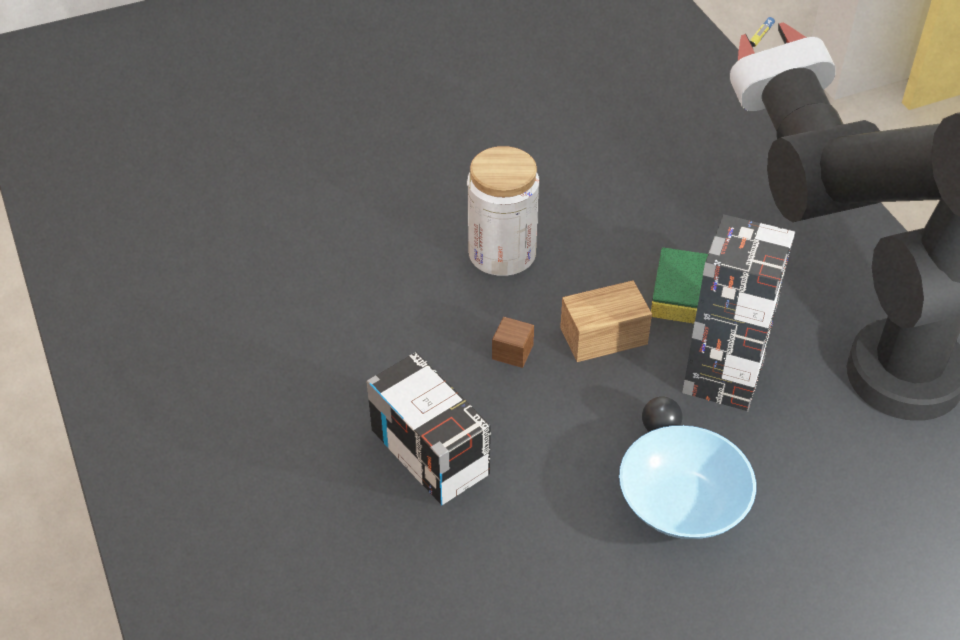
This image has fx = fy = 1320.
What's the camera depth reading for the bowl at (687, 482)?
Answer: 137 cm
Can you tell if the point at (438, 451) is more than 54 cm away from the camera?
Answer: Yes
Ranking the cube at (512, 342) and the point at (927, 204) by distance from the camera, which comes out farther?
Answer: The point at (927, 204)
